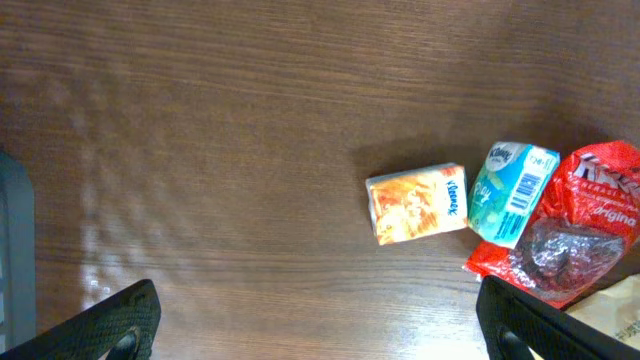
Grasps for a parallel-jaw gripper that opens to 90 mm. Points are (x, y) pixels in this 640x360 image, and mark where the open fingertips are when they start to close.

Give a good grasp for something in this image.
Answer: [[441, 151], [465, 245]]

